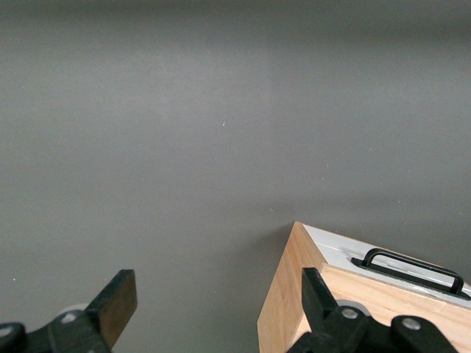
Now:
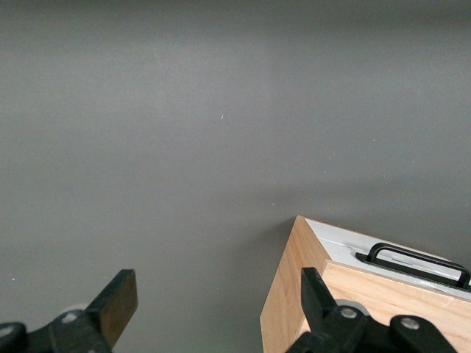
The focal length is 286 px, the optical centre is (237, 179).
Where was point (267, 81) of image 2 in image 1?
[268, 90]
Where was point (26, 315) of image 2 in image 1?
[25, 315]
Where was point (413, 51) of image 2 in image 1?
[409, 65]
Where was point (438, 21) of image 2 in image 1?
[432, 37]
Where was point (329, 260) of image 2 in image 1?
[325, 264]
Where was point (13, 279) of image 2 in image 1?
[14, 279]
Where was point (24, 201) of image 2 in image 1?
[28, 202]
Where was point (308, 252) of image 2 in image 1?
[305, 256]
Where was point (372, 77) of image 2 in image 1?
[369, 88]
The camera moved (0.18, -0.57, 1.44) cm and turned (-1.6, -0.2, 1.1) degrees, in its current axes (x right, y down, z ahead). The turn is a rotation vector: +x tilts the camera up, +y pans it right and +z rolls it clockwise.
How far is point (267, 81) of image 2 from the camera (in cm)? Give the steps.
Same point in image 1: (268, 90)
Lens distortion: small
Corrected for the turn = (268, 90) rotated by (1.6, 0.2, -1.1) degrees = (267, 81)
Parallax in x = 267 - 267 = 0 px, too small to triangulate
Estimated depth ≈ 54.4 cm
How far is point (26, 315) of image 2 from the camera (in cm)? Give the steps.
Same point in image 1: (25, 315)
Lens distortion: small
Corrected for the turn = (25, 315) rotated by (1.6, 0.2, -1.1) degrees = (32, 309)
Parallax in x = 32 - 26 = 6 px, too small to triangulate
Estimated depth ≈ 63.7 cm
